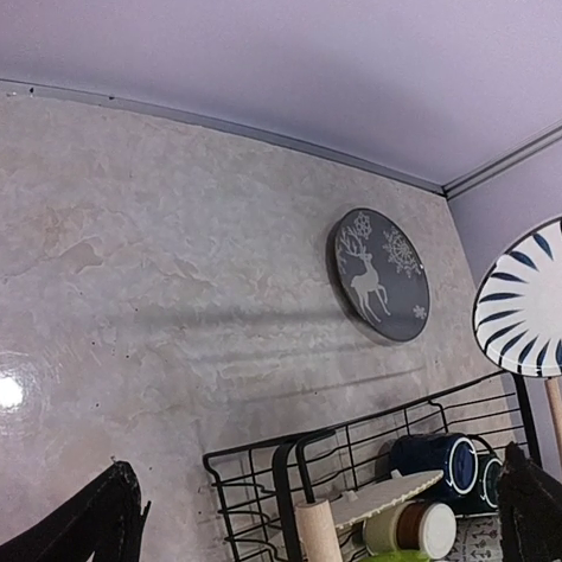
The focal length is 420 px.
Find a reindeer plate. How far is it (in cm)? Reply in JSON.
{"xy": [380, 270], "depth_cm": 63.9}
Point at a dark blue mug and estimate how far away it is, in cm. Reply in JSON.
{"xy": [448, 452], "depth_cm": 43.1}
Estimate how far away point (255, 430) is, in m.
0.411
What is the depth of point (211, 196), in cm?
48.4
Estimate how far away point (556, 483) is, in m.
0.072
